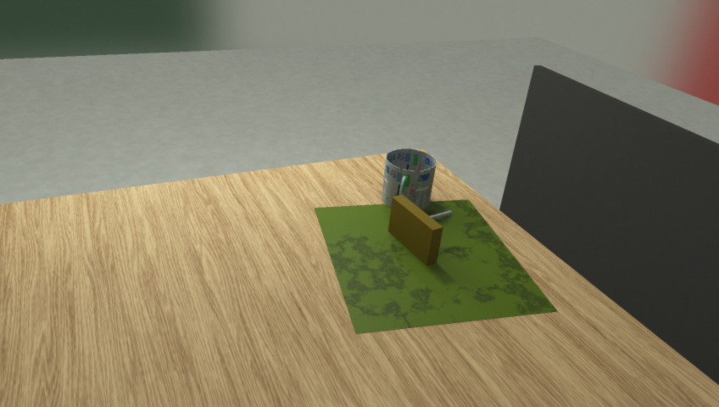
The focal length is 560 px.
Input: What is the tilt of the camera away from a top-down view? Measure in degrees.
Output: 60
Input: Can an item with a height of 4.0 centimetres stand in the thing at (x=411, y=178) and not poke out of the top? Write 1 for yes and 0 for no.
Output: 1
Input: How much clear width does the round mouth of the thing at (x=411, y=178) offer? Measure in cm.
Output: 9.7
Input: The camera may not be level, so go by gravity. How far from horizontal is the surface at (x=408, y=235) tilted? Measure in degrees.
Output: 90
